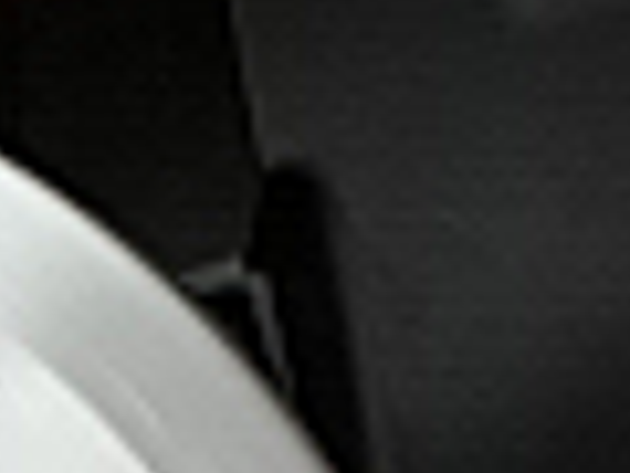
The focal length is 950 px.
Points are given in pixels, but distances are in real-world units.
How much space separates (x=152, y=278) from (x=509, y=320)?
333 mm

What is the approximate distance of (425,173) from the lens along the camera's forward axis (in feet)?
1.462

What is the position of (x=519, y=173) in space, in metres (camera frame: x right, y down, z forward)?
(0.086, -0.026, 0.433)

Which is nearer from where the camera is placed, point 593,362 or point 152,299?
point 152,299

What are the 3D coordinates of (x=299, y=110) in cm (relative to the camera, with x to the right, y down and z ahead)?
(-0.9, -6.0, 46.7)

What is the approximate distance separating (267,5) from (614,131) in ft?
0.558

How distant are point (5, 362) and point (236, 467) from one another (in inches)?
2.28

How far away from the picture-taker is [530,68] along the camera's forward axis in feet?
1.431

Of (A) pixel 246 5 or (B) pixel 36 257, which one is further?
(A) pixel 246 5

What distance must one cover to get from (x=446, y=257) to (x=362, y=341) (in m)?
0.053

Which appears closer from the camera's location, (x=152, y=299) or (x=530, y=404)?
(x=152, y=299)

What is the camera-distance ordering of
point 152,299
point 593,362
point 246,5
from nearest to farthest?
point 152,299, point 593,362, point 246,5

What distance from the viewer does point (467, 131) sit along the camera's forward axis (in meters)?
0.442

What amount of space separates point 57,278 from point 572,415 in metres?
0.339

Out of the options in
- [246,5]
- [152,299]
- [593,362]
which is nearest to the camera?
[152,299]

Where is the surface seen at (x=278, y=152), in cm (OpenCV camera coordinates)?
(-1.9, -4.1, 46.8)

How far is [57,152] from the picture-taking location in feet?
1.838

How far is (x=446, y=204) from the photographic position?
44.2cm

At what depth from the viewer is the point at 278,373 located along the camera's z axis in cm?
43.1

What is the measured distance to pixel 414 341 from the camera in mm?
438

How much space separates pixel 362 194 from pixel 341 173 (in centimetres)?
1.5

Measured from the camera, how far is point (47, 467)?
15.2 cm

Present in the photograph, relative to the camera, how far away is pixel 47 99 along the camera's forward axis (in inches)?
22.53
